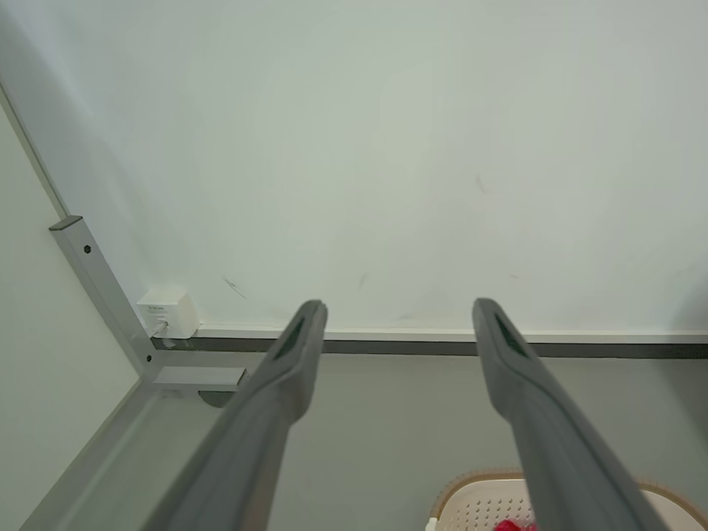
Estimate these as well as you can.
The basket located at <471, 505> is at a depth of 39.9 centimeters.
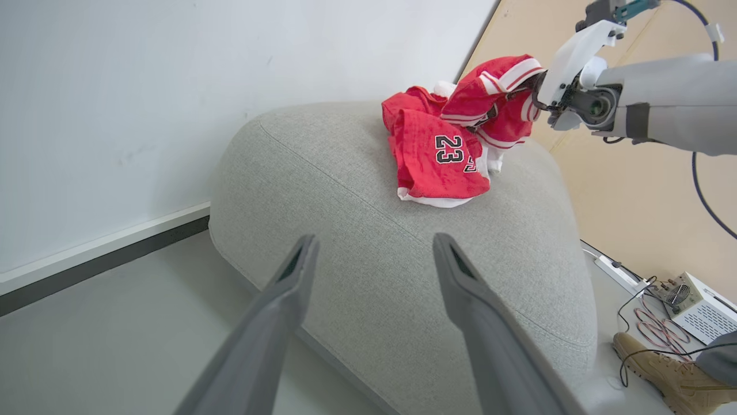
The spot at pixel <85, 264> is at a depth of 42.6 centimeters.
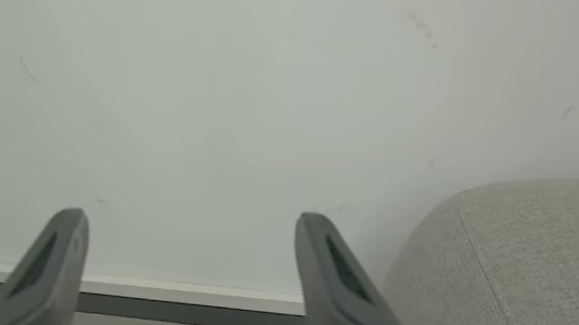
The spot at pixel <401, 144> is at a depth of 61.5 centimeters.
